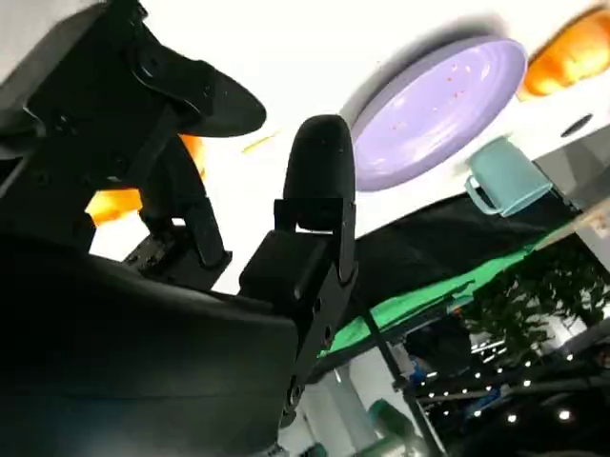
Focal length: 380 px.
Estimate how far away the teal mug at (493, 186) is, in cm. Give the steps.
Real span ≈ 9.3 cm
Edges: (475, 204), (526, 158)
Span in pixels = √((526 − 475)² + (204 − 158)²) = 69 px
Depth = focal length × real span / span in pixels = 380 × 9.3 / 69 = 51.2 cm
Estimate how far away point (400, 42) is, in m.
0.27
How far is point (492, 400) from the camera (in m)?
4.63
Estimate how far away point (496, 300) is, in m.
3.91
